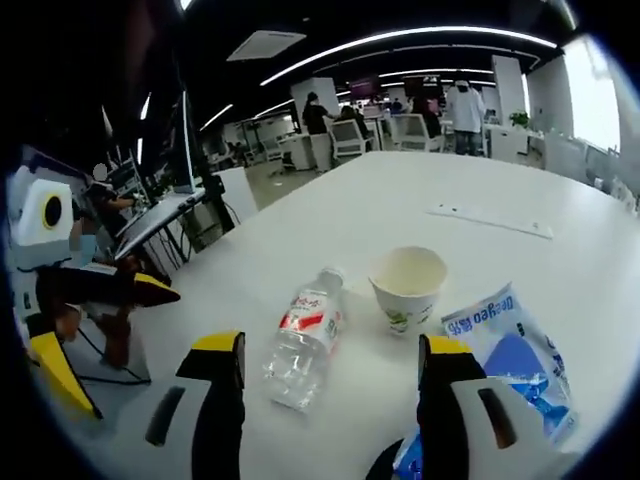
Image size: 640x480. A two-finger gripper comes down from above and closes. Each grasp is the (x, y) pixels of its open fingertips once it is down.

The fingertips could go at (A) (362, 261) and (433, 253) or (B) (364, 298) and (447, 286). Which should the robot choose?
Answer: B

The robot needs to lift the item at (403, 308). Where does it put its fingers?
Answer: [[363, 291], [450, 293]]

